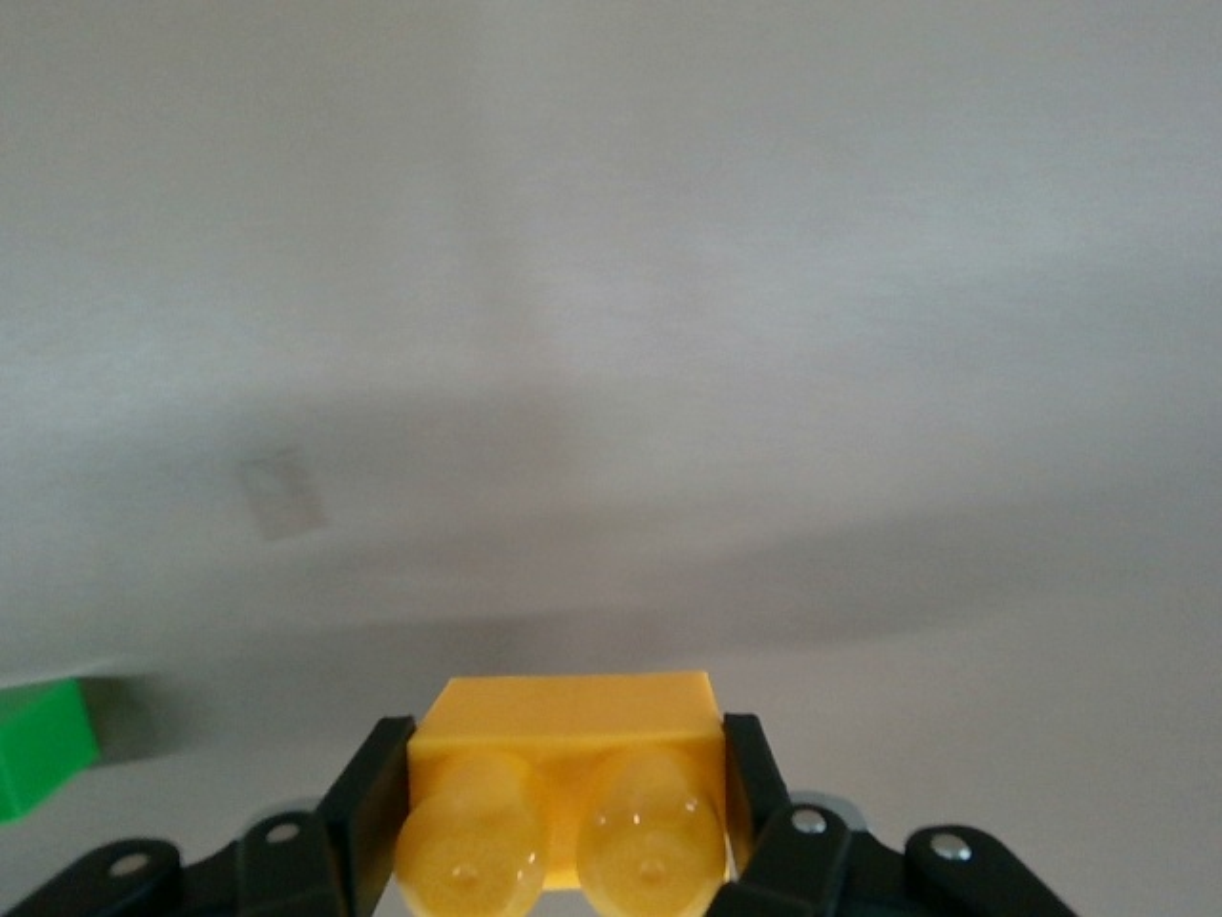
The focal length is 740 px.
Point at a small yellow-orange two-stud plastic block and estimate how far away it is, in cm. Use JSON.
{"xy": [569, 782], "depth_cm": 13.9}
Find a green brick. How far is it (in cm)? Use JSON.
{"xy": [48, 744], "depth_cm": 24.6}
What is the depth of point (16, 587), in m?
0.252
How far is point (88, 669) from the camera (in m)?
0.258
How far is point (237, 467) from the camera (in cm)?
25.0
